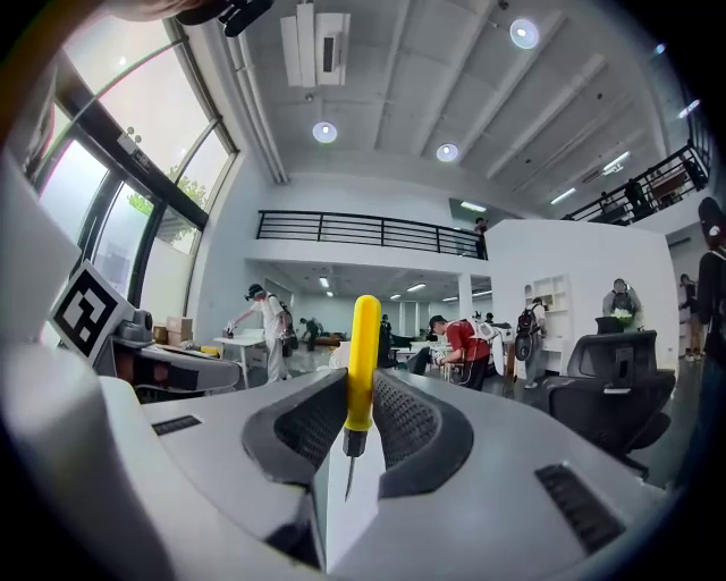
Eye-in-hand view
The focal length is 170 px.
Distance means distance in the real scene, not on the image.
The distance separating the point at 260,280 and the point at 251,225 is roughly 4.8 ft.
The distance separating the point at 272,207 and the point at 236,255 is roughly 5.3 ft.
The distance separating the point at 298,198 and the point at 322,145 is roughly 5.9 ft.
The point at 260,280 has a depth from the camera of 13.5 ft.
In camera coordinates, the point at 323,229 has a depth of 12.7 ft.
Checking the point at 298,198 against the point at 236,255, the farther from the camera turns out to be the point at 298,198.
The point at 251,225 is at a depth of 11.2 ft.
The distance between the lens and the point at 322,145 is 13.0 ft.
